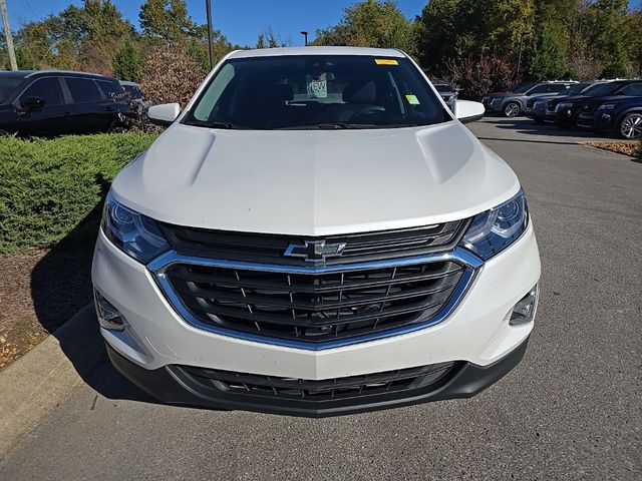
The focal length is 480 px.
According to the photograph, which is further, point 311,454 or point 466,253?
point 311,454

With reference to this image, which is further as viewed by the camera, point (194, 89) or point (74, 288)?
point (194, 89)

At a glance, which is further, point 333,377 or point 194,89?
point 194,89

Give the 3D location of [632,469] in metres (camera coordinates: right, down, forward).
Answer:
(1.30, 0.96, 1.99)

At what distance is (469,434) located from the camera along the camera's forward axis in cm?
223

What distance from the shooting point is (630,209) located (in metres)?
5.98

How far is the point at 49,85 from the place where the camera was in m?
8.45

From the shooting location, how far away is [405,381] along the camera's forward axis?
190cm

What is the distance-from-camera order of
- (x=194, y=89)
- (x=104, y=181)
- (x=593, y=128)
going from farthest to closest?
(x=593, y=128) → (x=194, y=89) → (x=104, y=181)

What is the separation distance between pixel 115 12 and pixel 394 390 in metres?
49.1

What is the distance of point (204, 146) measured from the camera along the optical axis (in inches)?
98.0

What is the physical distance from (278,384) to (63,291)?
235 centimetres

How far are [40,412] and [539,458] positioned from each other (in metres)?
2.39

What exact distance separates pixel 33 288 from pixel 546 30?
116ft

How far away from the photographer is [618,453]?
2.08 metres

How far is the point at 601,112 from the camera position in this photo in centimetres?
1344

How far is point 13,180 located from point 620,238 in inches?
219

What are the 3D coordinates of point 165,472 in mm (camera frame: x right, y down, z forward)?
(-674, 1003, 2057)

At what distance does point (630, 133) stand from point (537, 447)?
13.9 m

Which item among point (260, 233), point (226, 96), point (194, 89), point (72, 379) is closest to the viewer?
point (260, 233)

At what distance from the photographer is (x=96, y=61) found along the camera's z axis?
31.8 m

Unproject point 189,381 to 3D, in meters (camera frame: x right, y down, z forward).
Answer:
(-0.53, 0.57, 1.91)

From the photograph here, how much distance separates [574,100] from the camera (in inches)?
597
